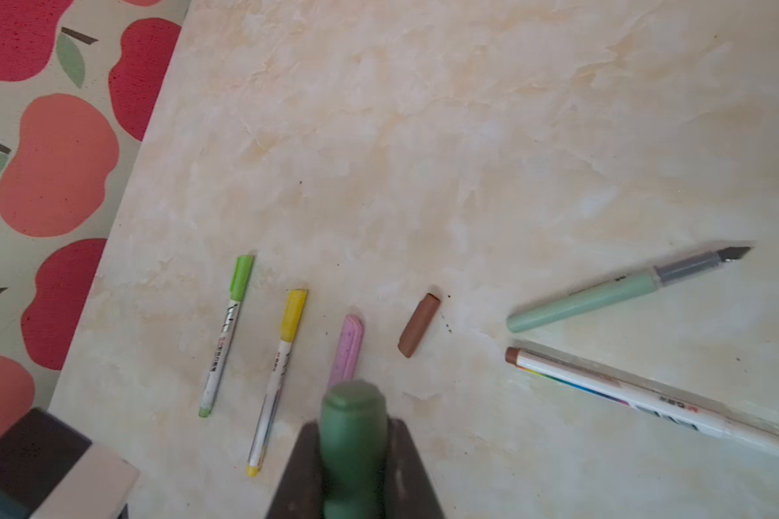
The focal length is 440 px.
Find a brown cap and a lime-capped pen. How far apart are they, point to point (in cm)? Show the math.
Brown cap: at (420, 320), depth: about 29.6 cm
Lime-capped pen: at (247, 258), depth: about 41.8 cm
Difference in the image plane: about 14.9 cm
Depth difference = 41.8 - 29.6 = 12.2 cm
Distance = sqrt(difference in the image plane^2 + depth difference^2) = sqrt(14.9^2 + 12.2^2) = 19.3 cm
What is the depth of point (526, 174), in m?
0.290
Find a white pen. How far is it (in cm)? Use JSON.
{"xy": [690, 415], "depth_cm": 20.5}
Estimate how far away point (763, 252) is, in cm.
21.2
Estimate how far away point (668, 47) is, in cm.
26.1
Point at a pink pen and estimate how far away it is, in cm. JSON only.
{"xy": [351, 334], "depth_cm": 32.3}
